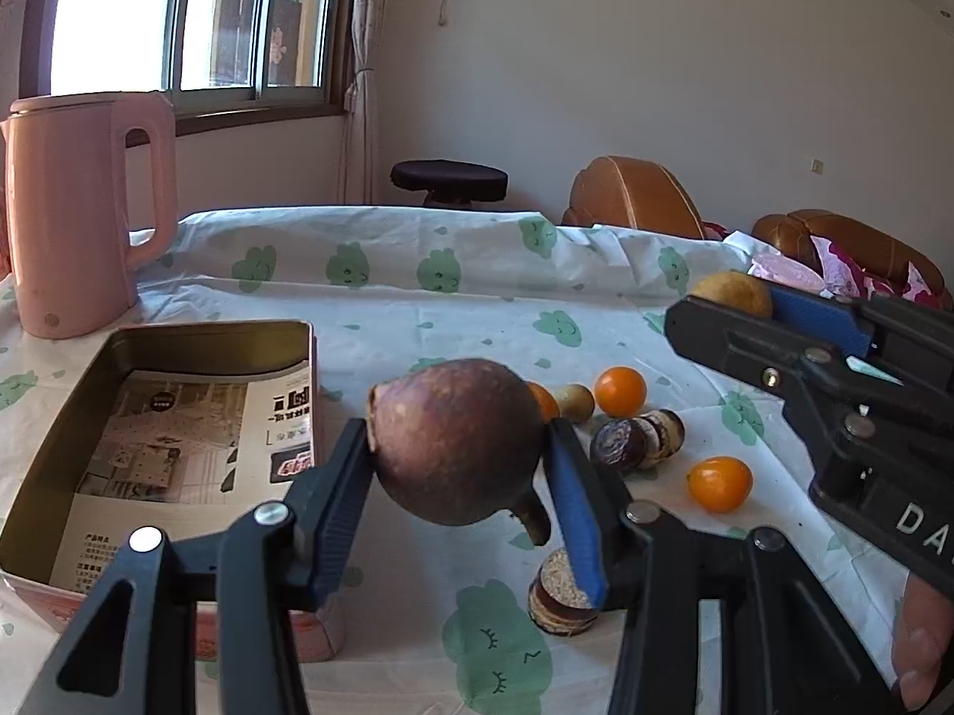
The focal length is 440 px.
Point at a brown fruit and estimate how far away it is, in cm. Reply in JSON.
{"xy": [456, 430], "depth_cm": 10.1}
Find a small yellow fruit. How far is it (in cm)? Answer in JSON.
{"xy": [576, 401], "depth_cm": 28.1}
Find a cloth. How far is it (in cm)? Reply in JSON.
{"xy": [396, 290], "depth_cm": 42.5}
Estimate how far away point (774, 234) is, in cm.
204.0
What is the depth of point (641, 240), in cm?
51.6
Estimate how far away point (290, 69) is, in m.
1.82
